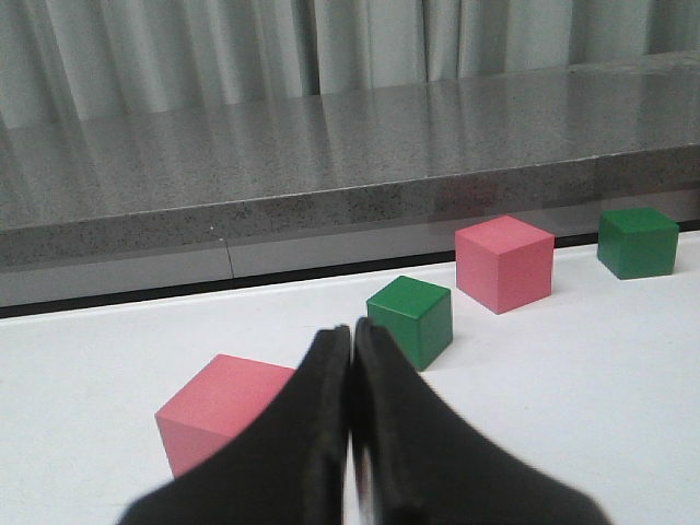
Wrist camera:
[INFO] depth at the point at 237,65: 43 inches
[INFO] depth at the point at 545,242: 18 inches
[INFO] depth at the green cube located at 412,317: 15 inches
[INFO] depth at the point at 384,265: 22 inches
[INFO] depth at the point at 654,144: 21 inches
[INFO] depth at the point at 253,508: 2 inches
